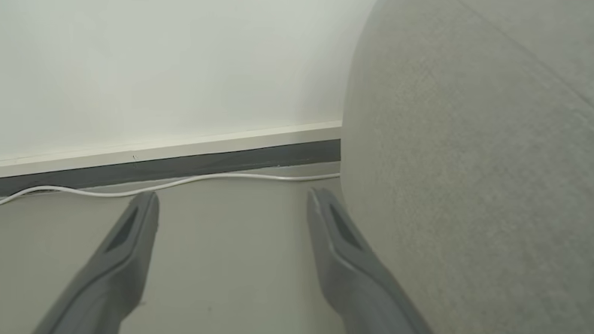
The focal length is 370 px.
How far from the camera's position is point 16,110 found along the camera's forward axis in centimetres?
48.8

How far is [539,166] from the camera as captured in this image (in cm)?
14.1

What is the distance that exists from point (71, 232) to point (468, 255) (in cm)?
56.6

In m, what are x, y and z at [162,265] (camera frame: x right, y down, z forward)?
(-0.188, 0.137, 0.488)

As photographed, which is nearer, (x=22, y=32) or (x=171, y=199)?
(x=22, y=32)

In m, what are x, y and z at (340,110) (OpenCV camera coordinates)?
(0.061, -0.087, 0.577)

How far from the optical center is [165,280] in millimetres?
470

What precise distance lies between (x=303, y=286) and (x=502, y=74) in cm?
35.9

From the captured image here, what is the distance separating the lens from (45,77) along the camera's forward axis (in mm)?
459

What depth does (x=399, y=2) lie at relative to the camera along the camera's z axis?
270 mm

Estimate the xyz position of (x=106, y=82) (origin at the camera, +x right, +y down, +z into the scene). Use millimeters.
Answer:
(-269, -122, 480)

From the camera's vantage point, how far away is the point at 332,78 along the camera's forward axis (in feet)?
1.744

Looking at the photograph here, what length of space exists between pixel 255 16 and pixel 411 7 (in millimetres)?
249

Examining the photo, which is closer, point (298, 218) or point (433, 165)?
point (433, 165)

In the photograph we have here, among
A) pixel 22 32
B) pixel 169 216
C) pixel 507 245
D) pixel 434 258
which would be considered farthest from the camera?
pixel 169 216

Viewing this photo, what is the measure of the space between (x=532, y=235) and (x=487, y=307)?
0.034 metres

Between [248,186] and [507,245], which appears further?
[248,186]

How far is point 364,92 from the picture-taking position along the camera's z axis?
11.59 inches

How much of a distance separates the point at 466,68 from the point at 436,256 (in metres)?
0.090

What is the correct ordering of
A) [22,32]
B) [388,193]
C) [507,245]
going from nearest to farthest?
[507,245] < [388,193] < [22,32]

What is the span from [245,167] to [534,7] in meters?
0.481

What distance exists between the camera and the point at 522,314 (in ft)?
0.446

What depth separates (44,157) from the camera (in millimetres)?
555
